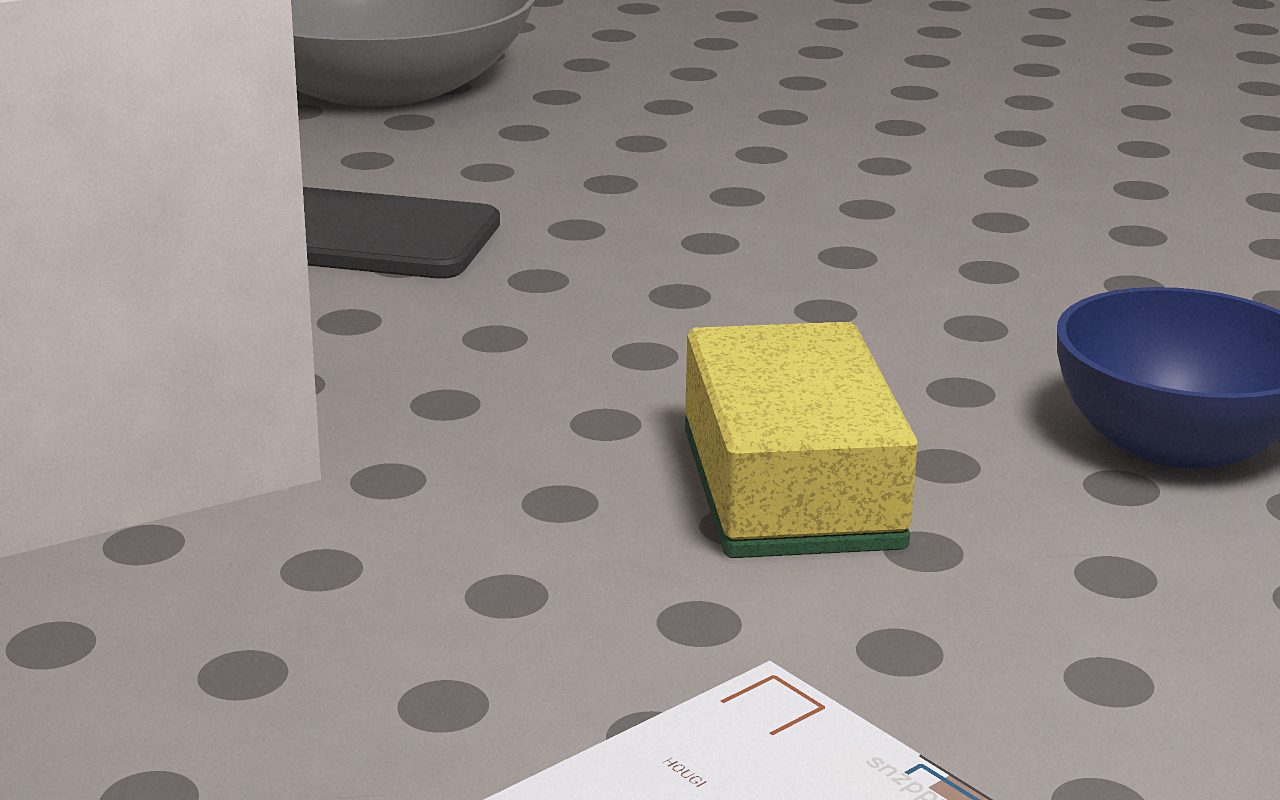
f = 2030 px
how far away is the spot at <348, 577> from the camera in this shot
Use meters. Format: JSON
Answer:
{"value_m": 0.615}
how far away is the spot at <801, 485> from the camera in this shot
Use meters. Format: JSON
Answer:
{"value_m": 0.618}
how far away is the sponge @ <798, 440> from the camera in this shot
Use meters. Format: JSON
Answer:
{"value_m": 0.615}
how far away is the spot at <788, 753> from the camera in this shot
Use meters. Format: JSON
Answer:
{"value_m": 0.453}
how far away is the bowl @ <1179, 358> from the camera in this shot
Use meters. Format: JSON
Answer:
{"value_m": 0.726}
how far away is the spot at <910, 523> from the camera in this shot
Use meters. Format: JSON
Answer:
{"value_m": 0.630}
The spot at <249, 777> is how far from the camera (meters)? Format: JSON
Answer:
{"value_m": 0.525}
